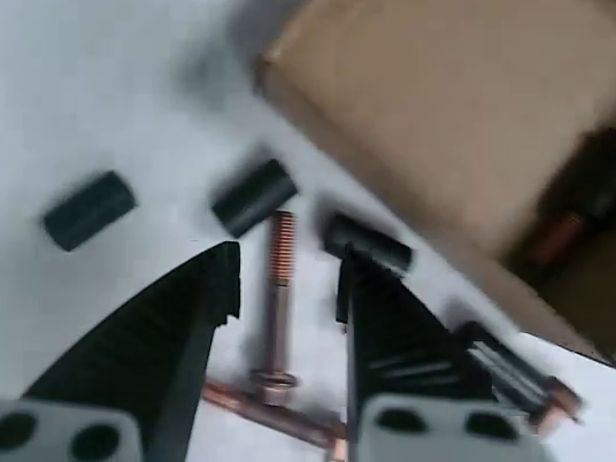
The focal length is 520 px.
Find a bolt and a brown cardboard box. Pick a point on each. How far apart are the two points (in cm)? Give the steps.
Bolt: at (274, 382), depth ≈ 20.4 cm
Brown cardboard box: at (454, 59), depth ≈ 22.8 cm
Gap in the image plane ≈ 15.5 cm
Depth gap = 22.8 − 20.4 = 2.4 cm
Distance = √(gap in the image plane² + depth gap²) = √(15.5² + 2.4²) = 15.7 cm
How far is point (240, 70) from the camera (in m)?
0.222
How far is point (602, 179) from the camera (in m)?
0.215
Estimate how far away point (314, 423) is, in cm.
21.0
